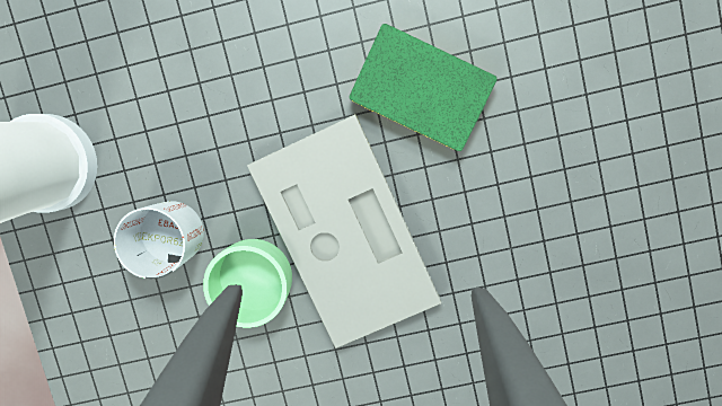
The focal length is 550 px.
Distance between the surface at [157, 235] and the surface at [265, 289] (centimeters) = 11.3
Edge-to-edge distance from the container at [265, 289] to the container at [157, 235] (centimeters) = 1.9
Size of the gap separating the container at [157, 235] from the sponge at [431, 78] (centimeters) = 17.8
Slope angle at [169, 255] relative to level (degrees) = 1
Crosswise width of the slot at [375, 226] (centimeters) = 2.4
